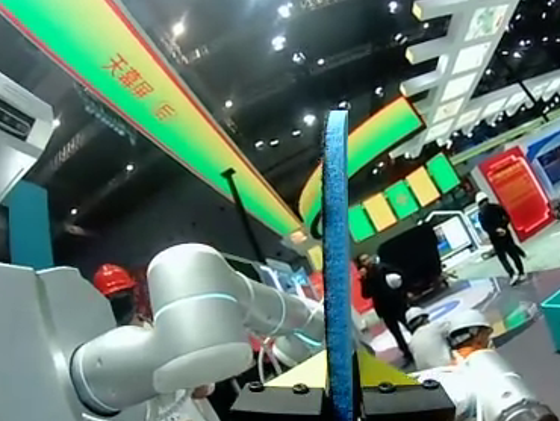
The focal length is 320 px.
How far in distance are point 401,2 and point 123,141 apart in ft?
20.68

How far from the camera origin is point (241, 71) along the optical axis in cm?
607.0

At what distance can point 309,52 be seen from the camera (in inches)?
239.97

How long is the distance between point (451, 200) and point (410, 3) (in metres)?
5.13

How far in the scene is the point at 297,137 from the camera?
8136 mm

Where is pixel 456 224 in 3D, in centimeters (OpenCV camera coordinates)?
(440.9, 31.0, 720.5)

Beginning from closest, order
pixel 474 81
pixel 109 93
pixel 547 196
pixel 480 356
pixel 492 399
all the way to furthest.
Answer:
1. pixel 492 399
2. pixel 480 356
3. pixel 109 93
4. pixel 547 196
5. pixel 474 81

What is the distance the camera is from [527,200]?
6.06 m

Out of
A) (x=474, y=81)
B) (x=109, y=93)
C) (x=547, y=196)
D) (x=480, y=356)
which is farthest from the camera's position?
(x=474, y=81)

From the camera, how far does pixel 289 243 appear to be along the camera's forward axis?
29.070 feet

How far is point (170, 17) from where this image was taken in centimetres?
466.1

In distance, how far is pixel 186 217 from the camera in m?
8.12

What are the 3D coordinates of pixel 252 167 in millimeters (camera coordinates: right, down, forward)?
(-694, -1046, 7763)

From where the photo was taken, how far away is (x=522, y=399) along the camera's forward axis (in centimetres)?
30.0

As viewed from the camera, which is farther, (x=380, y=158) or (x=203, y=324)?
(x=380, y=158)

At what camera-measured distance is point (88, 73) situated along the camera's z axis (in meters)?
4.30

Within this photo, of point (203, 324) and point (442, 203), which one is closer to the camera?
point (203, 324)

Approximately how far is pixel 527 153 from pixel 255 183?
23.163 feet

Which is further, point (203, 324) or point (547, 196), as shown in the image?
point (547, 196)

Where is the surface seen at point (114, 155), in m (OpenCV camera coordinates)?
(-3.617, -1.225, 6.226)

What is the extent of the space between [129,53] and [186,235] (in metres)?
4.71

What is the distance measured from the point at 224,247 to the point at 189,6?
5569 millimetres

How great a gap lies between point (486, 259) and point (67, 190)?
999.0cm
